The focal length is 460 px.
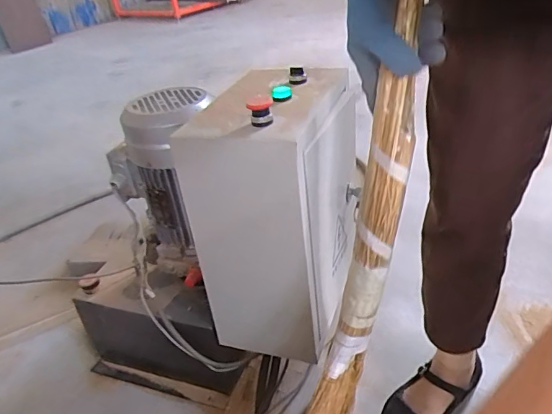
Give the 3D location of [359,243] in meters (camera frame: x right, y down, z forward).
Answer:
(0.102, 0.045, 0.566)

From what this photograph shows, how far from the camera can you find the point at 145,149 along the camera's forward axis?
29.78 inches

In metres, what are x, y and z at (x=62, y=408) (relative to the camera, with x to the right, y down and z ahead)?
(-0.443, 0.417, 0.964)

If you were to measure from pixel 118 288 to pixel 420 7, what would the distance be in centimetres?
77.1

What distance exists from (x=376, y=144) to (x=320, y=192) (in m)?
0.174

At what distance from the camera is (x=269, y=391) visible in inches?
33.01

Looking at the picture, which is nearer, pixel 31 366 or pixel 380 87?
pixel 380 87

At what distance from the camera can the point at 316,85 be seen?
74.1 centimetres

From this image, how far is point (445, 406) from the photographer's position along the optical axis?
784mm

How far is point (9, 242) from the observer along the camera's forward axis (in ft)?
5.046

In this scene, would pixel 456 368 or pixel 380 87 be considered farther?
pixel 456 368

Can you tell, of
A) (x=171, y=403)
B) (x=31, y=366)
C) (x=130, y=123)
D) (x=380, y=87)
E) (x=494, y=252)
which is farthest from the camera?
(x=31, y=366)

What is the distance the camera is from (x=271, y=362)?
0.865 meters

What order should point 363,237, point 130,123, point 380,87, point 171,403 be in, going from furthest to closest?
point 171,403
point 130,123
point 363,237
point 380,87

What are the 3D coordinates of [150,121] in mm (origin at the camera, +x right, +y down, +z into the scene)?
(-200, -136, 739)

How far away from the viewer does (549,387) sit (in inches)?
10.24

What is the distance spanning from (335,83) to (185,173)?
287 millimetres

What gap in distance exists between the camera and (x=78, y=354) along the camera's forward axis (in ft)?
3.539

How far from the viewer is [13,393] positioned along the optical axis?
102.1 cm

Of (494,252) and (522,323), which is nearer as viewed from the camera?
(494,252)

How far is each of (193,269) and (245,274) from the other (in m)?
0.196

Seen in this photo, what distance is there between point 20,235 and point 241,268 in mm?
1196

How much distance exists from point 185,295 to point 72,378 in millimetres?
387
